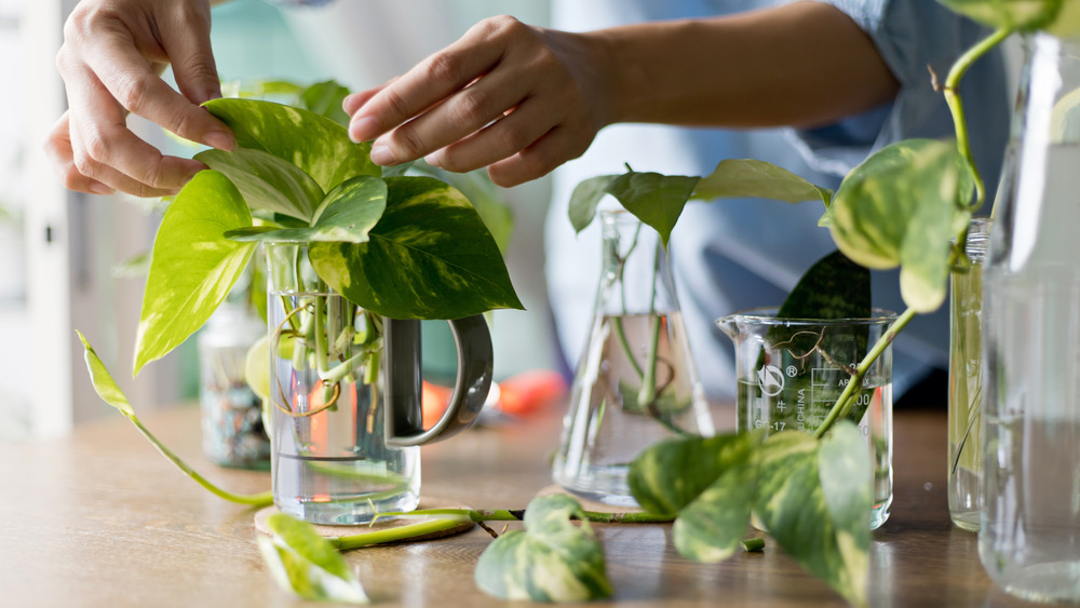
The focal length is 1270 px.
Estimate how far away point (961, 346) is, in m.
0.553
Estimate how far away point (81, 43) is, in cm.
58.8
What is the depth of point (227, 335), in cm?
75.8
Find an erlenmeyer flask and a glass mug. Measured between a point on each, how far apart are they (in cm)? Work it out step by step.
Erlenmeyer flask: pixel (630, 368), depth: about 64.5 cm
Glass mug: pixel (352, 396), depth: about 56.7 cm
Gap in the image plane: about 13.0 cm
Depth gap = 64.5 - 56.7 = 7.8 cm
Distance = sqrt(gap in the image plane^2 + depth gap^2) = sqrt(13.0^2 + 7.8^2) = 15.2 cm
